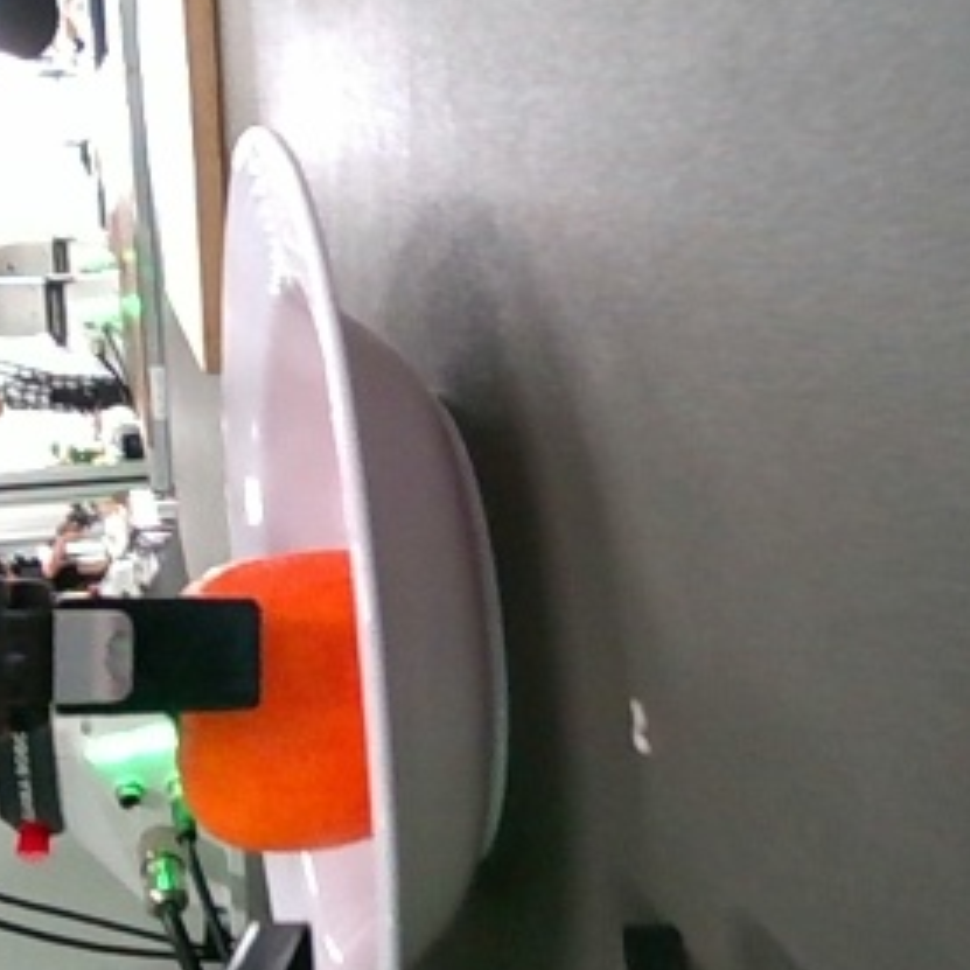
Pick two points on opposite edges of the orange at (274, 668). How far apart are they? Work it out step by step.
True size ≈ 5.8 cm
Edges: (274, 555), (274, 852)
Apparent size = 852 - 555 = 297 px
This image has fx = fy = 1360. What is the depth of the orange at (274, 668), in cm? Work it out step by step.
Distance = focal length · true size / apparent size = 1360 · 5.8 / 297 = 26.6 cm
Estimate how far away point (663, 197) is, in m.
0.172
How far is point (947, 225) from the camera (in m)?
0.117
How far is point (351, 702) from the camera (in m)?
0.255
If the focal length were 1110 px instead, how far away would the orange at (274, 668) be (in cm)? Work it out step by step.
Distance = focal length · true size / apparent size = 1110 · 5.8 / 297 = 21.7 cm
